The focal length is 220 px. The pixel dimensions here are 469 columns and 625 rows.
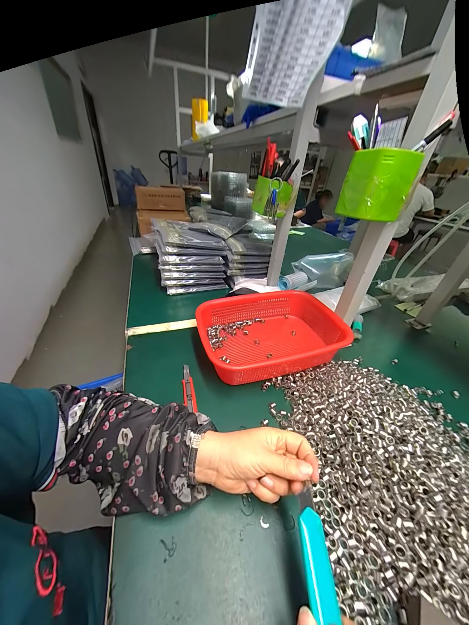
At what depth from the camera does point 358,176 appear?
303 millimetres

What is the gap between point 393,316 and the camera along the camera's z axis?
26.28 inches

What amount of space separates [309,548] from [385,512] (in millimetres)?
127

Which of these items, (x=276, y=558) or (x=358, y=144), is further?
(x=358, y=144)

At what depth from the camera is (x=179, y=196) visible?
128.4 centimetres

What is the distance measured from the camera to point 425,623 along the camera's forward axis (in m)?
0.172

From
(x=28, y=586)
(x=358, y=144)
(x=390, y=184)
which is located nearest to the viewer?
(x=28, y=586)

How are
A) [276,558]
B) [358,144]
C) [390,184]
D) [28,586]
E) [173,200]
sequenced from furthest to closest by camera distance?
[173,200]
[358,144]
[390,184]
[276,558]
[28,586]

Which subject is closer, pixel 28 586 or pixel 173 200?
pixel 28 586

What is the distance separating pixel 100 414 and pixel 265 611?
249 mm

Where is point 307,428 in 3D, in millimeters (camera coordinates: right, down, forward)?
(109, 173, 322)

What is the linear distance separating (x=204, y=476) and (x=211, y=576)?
82 millimetres

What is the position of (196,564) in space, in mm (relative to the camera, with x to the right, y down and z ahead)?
(-38, 249, 213)

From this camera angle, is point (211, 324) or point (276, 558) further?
point (211, 324)

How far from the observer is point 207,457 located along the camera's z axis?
23.2 centimetres

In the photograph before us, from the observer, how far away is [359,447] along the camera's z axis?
11.25 inches

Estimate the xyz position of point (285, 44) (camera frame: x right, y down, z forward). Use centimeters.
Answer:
(10.6, -55.5, 44.6)

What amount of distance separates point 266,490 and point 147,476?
5.02 inches

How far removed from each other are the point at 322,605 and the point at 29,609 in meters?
0.211

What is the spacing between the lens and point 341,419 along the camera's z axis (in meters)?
0.315

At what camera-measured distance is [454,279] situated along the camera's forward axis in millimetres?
539

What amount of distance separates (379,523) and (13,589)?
33.0 centimetres

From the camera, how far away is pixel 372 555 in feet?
0.734
